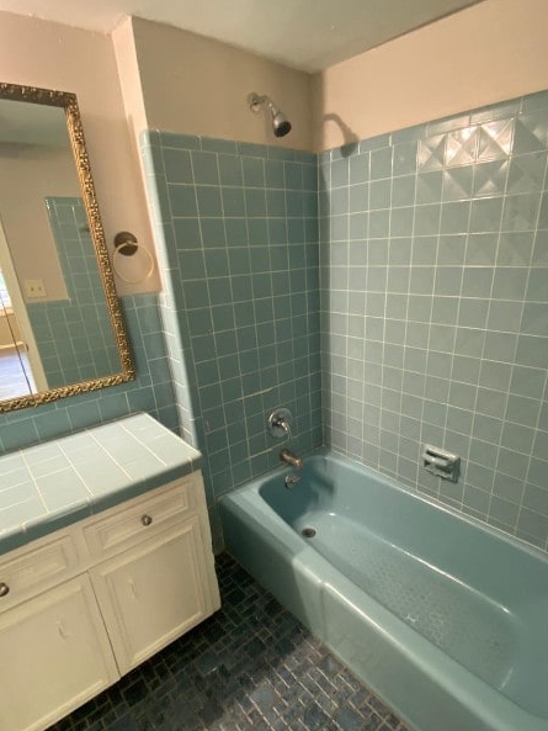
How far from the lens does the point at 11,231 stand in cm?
130

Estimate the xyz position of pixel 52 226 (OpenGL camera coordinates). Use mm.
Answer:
(-740, 457, -1369)

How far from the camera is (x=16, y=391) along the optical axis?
1356mm

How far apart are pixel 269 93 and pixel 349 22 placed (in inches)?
15.6

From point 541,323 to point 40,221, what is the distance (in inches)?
67.3

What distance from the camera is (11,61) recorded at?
49.9 inches

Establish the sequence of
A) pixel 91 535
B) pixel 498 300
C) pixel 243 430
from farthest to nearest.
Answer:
pixel 243 430 > pixel 498 300 > pixel 91 535

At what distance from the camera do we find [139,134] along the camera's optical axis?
143 centimetres

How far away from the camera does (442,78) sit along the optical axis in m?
1.37

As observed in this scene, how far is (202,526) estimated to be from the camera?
1.37 metres

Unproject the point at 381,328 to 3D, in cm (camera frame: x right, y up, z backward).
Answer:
(50, 16, -176)

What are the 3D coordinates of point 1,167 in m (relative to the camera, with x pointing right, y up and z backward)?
(-0.83, 0.60, -1.28)

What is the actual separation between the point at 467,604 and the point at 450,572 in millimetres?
150

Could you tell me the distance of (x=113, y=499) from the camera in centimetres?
112

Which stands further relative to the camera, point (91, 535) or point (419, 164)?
point (419, 164)

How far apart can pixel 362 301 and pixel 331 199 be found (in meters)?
0.49

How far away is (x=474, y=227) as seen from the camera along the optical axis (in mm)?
1370

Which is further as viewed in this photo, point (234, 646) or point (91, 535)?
point (234, 646)

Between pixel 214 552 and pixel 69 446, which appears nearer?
pixel 69 446

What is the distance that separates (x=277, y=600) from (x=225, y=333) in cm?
119

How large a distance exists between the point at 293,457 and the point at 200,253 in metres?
1.07

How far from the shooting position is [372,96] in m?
1.57

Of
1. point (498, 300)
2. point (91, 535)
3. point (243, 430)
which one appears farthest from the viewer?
point (243, 430)
